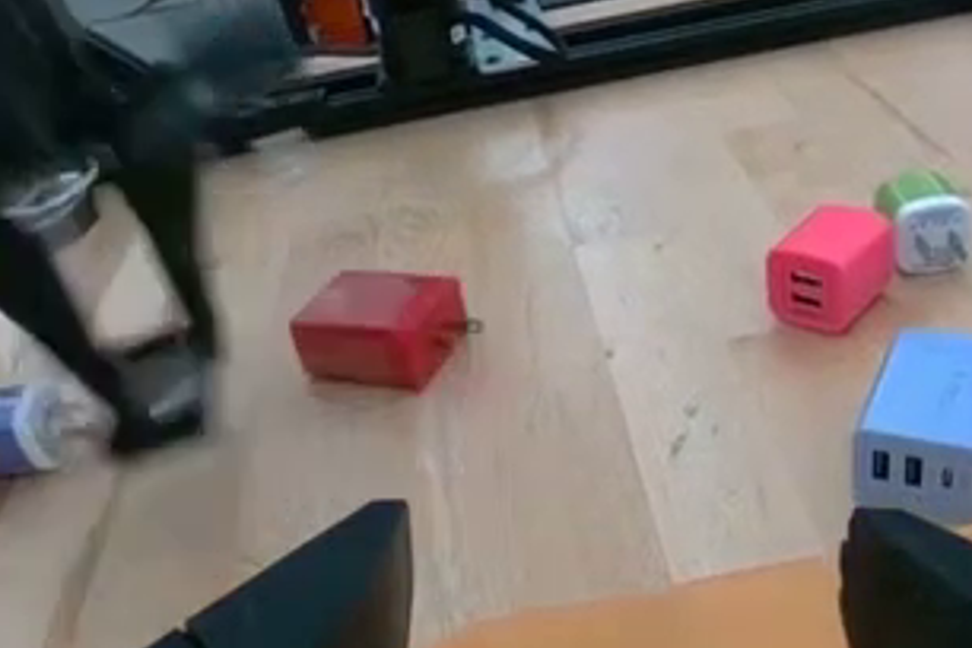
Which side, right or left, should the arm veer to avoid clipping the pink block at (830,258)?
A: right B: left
B
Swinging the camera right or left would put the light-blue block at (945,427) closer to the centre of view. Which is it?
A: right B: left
A
